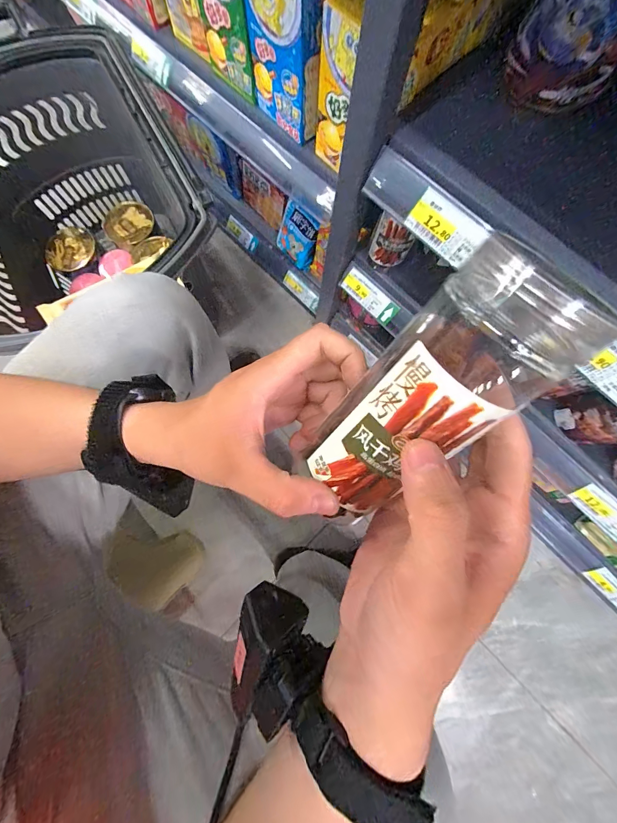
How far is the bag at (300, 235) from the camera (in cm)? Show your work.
Edge pixels: (289, 199), (308, 271)
True size ≈ 14.2 cm
Size in pixels = √((308 − 289)² + (271 − 199)²) = 74 px
Focal length ≈ 340 px
Depth = focal length × true size / size in pixels = 340 × 14.2 / 74 = 65.2 cm
